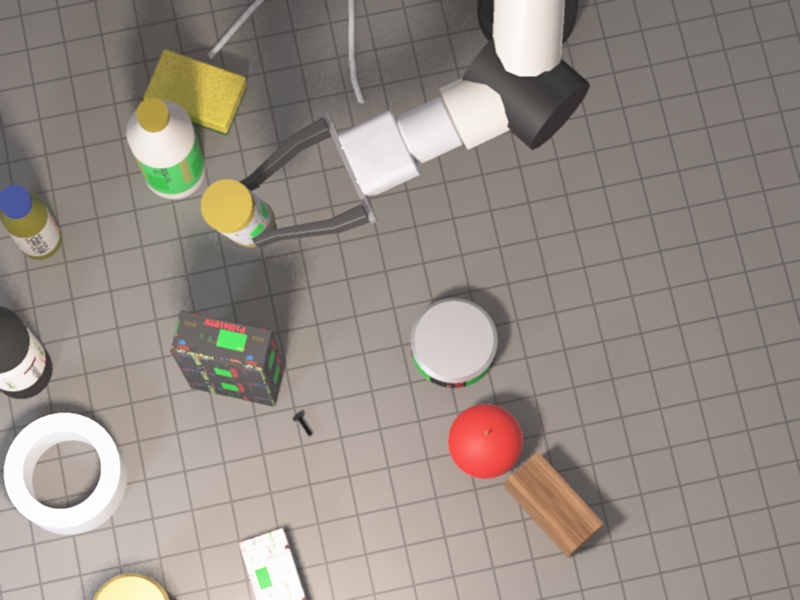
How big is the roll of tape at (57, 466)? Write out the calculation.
Physical size ≈ 11.7 cm
Opposite edges: (22, 431), (109, 517)
Size in pixels = sqrt((109 - 22)^2 + (517 - 431)^2) = 122 px
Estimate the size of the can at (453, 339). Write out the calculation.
Physical size ≈ 8.8 cm
Opposite edges: (448, 387), (459, 299)
Size in pixels = sqrt((459 - 448)^2 + (387 - 299)^2) = 89 px
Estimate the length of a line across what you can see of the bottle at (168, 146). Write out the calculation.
Physical size ≈ 6.1 cm
Opposite edges: (136, 159), (195, 136)
Size in pixels = sqrt((195 - 136)^2 + (159 - 136)^2) = 63 px
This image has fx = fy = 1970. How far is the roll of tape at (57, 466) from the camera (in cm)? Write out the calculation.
Depth = focal length * physical size / size in pixels = 1970 * 11.7 / 122 = 188.9 cm
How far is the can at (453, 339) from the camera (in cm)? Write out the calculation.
Depth = focal length * physical size / size in pixels = 1970 * 8.8 / 89 = 194.8 cm
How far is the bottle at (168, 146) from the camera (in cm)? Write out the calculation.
Depth = focal length * physical size / size in pixels = 1970 * 6.1 / 63 = 190.7 cm
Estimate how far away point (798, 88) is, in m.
2.020
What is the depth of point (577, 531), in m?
1.868
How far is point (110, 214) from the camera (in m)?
1.996
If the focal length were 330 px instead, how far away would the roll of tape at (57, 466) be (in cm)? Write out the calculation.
Depth = focal length * physical size / size in pixels = 330 * 11.7 / 122 = 31.6 cm
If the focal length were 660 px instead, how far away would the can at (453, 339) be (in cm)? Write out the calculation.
Depth = focal length * physical size / size in pixels = 660 * 8.8 / 89 = 65.3 cm
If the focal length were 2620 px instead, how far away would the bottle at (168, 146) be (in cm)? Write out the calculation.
Depth = focal length * physical size / size in pixels = 2620 * 6.1 / 63 = 253.7 cm
